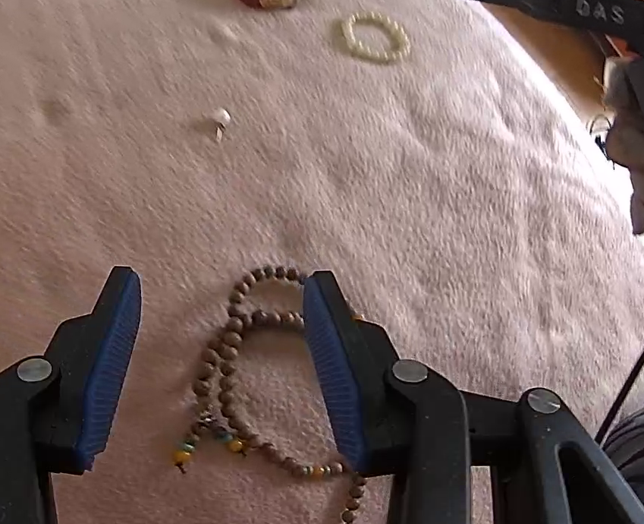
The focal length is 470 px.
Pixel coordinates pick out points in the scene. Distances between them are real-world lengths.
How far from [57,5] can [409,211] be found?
0.267 metres

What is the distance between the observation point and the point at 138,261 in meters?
0.204

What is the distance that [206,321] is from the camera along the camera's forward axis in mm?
208

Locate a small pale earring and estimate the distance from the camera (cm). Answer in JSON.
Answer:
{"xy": [219, 122], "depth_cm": 24.9}

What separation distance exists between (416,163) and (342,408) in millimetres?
237

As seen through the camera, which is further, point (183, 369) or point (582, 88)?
point (582, 88)

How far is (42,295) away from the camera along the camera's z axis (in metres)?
0.180

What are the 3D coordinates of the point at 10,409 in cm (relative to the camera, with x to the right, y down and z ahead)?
(-4.9, 2.7, 6.2)

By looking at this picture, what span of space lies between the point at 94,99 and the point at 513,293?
0.283m

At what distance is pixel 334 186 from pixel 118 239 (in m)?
0.123

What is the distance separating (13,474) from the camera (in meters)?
0.052

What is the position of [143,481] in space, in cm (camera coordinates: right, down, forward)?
(-6.7, 9.6, 17.2)

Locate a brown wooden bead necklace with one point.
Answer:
(228, 357)

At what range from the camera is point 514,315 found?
0.284m

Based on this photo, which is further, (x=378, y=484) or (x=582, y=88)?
(x=582, y=88)

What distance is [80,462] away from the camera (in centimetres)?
6.5

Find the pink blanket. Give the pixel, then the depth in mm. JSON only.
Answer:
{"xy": [66, 155], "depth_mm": 207}

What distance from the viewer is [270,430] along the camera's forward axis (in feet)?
0.664

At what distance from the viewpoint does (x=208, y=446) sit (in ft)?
0.616

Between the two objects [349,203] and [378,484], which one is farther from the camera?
[349,203]
